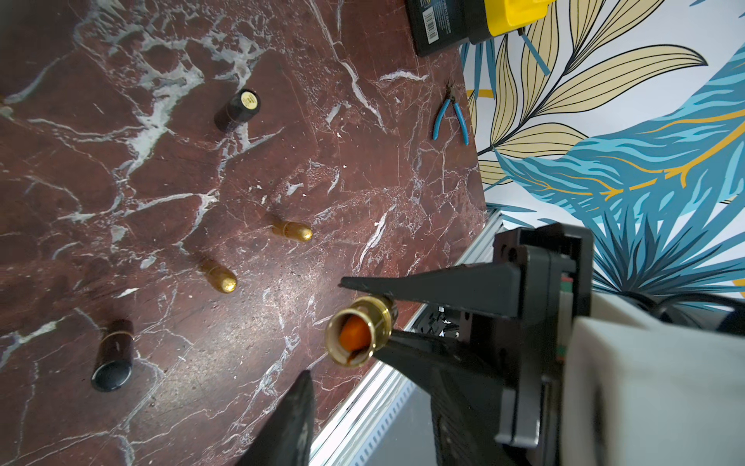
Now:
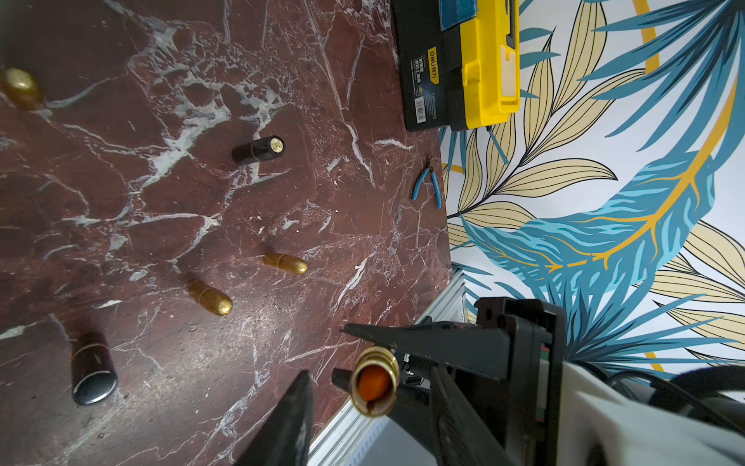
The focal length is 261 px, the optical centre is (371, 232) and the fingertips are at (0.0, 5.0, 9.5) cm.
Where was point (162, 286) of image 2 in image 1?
[174, 269]
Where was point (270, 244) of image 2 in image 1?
[276, 212]
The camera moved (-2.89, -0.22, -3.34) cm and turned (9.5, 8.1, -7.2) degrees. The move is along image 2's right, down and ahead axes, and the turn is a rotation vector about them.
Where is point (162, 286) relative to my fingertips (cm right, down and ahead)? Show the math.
In image 1: (174, 269)
Lens distortion: small
With the camera's turn undone = (174, 269) rotated by (-9.5, -8.1, 7.2) degrees = (94, 290)
Parallax in x = 94 - 162 = -68 px
Pixels from centre = 94 - 371 = -277 px
Depth = (focal length * move right - pixels from centre * move ahead) / parallax = (261 * (-2.89) - (-277) * (-3.34)) / (-68) = (-754.29 - 925.18) / (-68) = -1679.47 / (-68) = 24.7 cm
Right of the camera: about -19.8 cm
Down from the camera: about 4.8 cm
From the fingertips = (right, down, depth) - fingertips = (-19.8, 4.8, 24.7) - (0.0, 5.0, 9.5) = (-19.8, -0.2, 15.2) cm
Between the fingers? no
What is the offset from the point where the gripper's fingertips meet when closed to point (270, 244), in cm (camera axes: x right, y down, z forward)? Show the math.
In image 1: (276, 212)
Lens distortion: small
With the camera's turn undone = (276, 212) rotated by (-9.5, -8.1, 7.2) degrees = (233, 241)
Parallax in x = 233 - 270 = -37 px
Pixels from centre = 233 - 371 = -138 px
Depth = (focal length * move right - pixels from centre * move ahead) / parallax = (261 * (-2.89) - (-138) * (-3.34)) / (-37) = (-754.29 - 460.92) / (-37) = -1215.21 / (-37) = 32.8 cm
Right of the camera: about -12.8 cm
Down from the camera: about 1.4 cm
From the fingertips = (right, down, depth) - fingertips = (-12.8, 1.4, 32.8) - (0.0, 5.0, 9.5) = (-12.8, -3.6, 23.3) cm
Between the fingers? no
